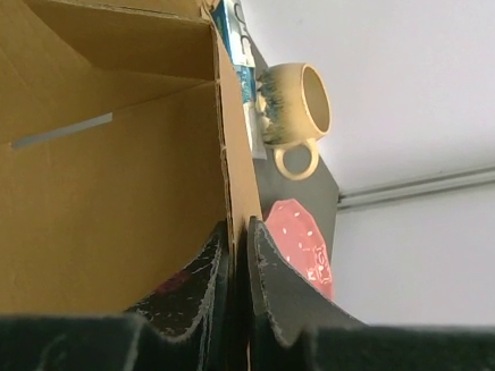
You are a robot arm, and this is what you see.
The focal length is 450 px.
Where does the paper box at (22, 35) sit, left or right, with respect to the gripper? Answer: Left, as far as I can tell.
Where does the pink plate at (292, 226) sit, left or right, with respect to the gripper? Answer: Right, as far as I can tell.
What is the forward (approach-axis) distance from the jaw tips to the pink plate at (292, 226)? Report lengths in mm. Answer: About 226 mm along the axis.
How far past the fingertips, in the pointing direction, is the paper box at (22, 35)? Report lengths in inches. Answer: That'd be 2.8 in.
